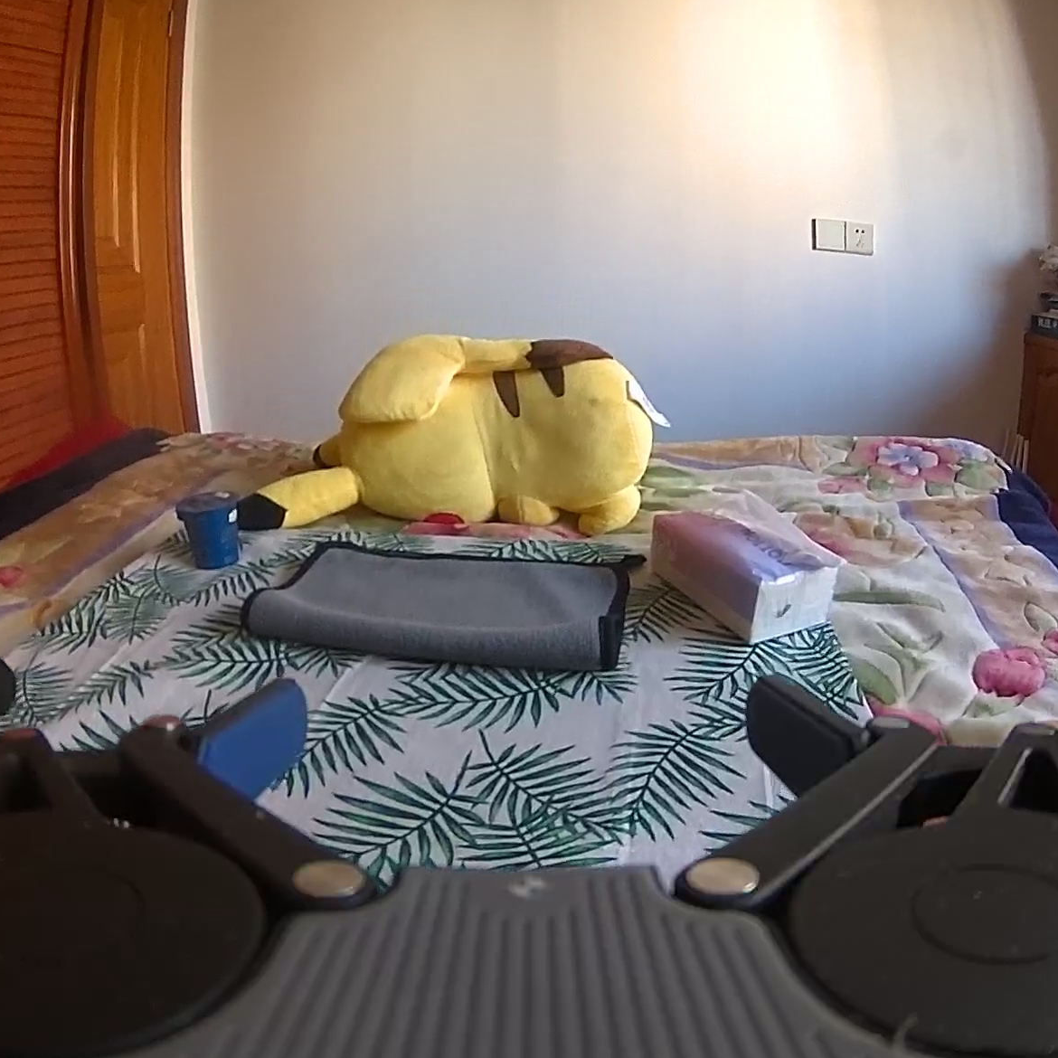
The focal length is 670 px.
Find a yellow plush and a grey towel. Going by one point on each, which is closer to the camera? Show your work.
Yellow plush: at (524, 431), depth: about 76.4 cm
Grey towel: at (493, 611), depth: about 52.0 cm
Depths: 52.0 < 76.4
Closer to the camera: grey towel
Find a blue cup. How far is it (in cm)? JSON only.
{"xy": [212, 522], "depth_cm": 61.0}
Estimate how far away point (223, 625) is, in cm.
51.5
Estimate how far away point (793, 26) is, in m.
1.294
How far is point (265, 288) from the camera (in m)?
1.807
